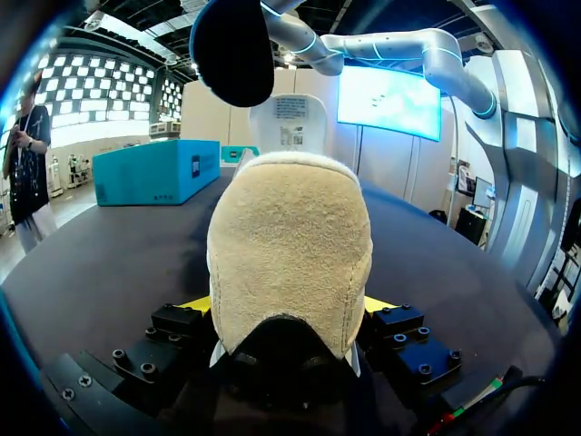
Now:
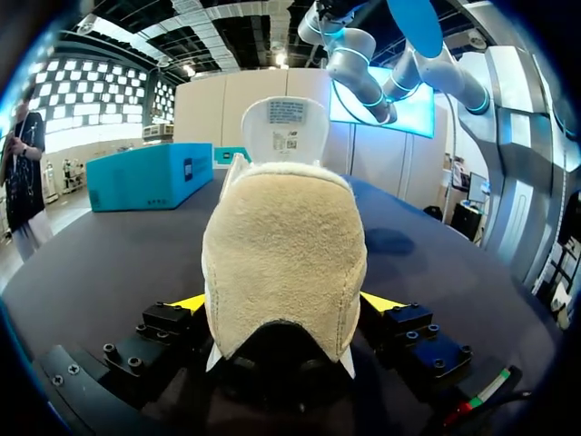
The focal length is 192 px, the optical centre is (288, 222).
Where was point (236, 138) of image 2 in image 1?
[243, 137]
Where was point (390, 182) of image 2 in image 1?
[396, 184]
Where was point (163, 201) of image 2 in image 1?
[170, 196]
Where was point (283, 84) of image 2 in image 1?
[291, 84]
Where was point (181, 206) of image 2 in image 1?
[187, 202]
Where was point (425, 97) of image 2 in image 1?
[432, 100]
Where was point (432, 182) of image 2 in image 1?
[438, 185]
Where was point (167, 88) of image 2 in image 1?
[174, 86]
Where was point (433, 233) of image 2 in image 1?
[438, 237]
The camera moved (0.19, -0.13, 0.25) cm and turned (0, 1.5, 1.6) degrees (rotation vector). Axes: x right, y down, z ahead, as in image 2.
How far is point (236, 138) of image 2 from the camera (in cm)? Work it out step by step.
Same point in image 1: (243, 137)
Lens distortion: too large to triangulate
Depth by eye ≈ 214.4 cm
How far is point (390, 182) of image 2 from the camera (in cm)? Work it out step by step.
Same point in image 1: (396, 184)
Lens distortion: too large to triangulate
Depth by eye ≈ 222.2 cm
